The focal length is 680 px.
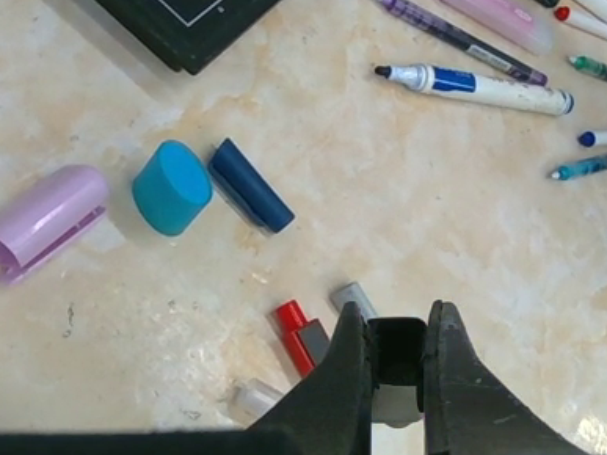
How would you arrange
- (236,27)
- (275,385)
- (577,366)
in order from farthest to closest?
(577,366), (236,27), (275,385)

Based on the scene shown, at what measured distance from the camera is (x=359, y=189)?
1.021 ft

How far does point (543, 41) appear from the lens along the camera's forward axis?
0.401 metres

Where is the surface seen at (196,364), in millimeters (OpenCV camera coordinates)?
(-37, 49, 251)

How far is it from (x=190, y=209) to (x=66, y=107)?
63mm

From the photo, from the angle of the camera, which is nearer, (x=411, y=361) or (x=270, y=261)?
(x=411, y=361)

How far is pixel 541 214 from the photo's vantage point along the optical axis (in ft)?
1.187

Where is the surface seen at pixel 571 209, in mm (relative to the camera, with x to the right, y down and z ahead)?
(155, -11, 375)

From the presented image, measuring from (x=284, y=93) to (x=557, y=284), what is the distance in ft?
0.571

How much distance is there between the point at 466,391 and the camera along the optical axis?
0.094 meters

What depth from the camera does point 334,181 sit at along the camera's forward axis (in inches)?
12.04

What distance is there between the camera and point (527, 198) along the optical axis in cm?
36.1

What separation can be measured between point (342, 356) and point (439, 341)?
0.019 metres

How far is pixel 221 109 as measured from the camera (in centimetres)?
29.2

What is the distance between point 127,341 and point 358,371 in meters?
0.156

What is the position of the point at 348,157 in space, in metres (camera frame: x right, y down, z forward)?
(0.022, -0.032, 0.314)

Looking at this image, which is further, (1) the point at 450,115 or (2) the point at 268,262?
(1) the point at 450,115

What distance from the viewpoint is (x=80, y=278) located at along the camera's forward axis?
9.59 inches

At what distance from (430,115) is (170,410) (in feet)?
0.643

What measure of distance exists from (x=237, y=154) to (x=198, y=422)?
10.2cm

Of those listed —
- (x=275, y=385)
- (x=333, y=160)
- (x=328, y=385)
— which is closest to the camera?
(x=328, y=385)

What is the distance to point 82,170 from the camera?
23.6cm

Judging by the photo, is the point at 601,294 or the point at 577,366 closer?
the point at 577,366
